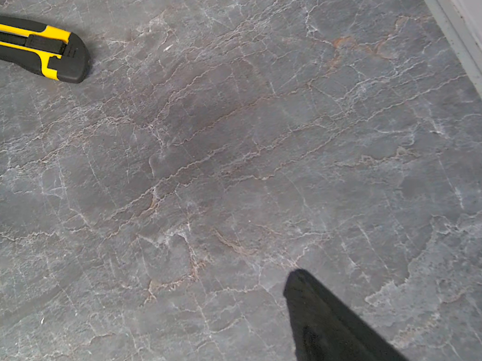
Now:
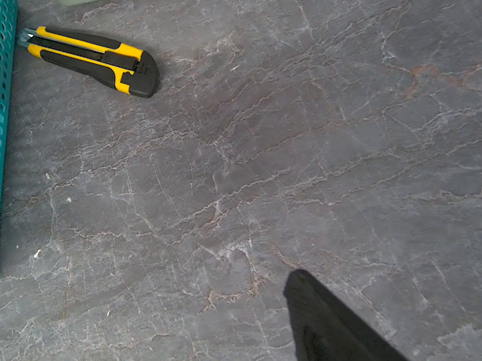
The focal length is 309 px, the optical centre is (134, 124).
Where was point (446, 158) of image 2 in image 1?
[366, 125]
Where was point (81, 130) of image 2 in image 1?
[6, 123]
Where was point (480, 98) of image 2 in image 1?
[392, 65]
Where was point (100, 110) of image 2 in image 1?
[27, 100]
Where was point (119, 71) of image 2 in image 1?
[46, 55]
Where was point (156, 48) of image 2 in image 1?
[86, 31]
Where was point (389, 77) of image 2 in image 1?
[313, 50]
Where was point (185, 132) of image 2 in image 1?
[119, 117]
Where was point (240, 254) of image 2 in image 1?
[179, 239]
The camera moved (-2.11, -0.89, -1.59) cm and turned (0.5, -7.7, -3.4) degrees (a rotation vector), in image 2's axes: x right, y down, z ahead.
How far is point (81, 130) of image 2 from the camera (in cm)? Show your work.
In image 1: (6, 123)
Lens distortion: small
Corrected for the turn = (6, 123) rotated by (-0.5, 7.7, 3.4) degrees = (53, 120)
Shift in x = 53 − 81 = -28 px
Pixels from centre = 53 − 134 = -81 px
Depth = (focal length × move right − pixels from centre × move ahead) ÷ shift = (309 × (-2.11) − (-81) × (-1.59)) ÷ (-28) = (-651.99 − 128.79) ÷ (-28) = -780.78 ÷ (-28) = 27.9 cm
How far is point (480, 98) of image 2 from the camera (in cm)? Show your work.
In image 1: (392, 65)
Lens distortion: small, but non-square pixels can throw off triangulation
Estimated depth ≈ 21.1 cm
